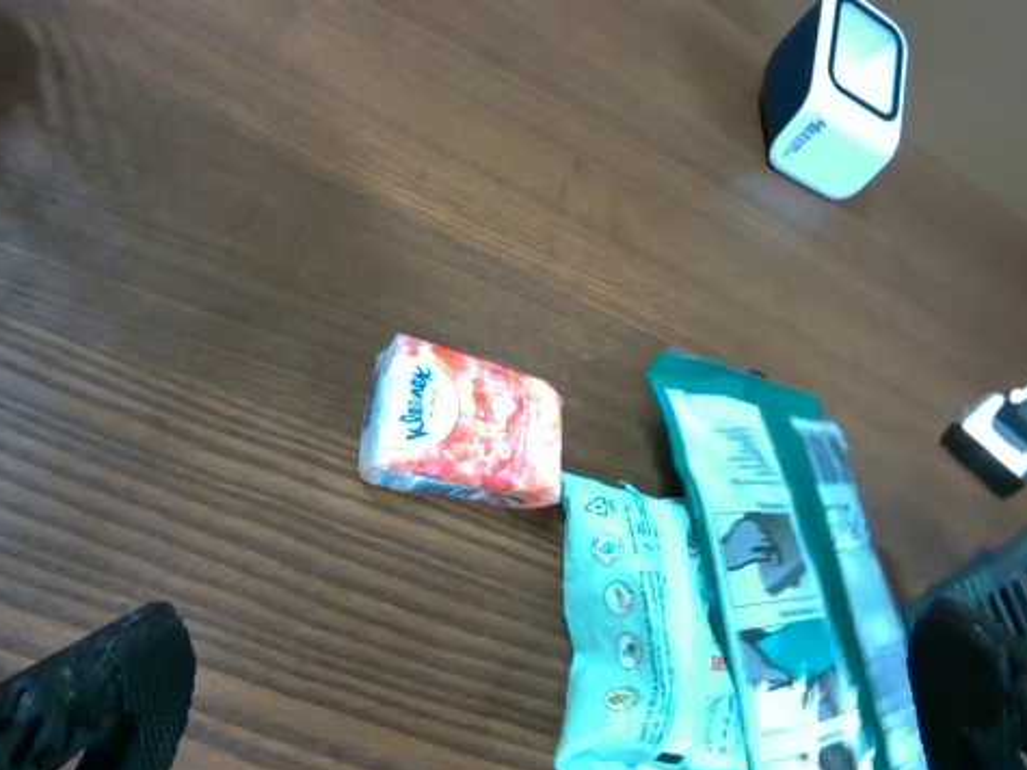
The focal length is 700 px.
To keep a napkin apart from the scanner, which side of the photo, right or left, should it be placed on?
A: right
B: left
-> B: left
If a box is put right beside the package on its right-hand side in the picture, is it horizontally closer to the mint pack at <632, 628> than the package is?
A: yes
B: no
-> B: no
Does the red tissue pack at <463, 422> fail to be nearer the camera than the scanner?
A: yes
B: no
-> B: no
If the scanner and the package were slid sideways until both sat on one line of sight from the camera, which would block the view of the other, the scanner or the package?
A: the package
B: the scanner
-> A: the package
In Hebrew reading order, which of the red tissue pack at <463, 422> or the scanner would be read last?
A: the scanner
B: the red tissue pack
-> B: the red tissue pack
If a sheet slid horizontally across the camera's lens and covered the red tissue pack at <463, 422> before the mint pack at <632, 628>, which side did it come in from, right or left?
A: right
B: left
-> B: left
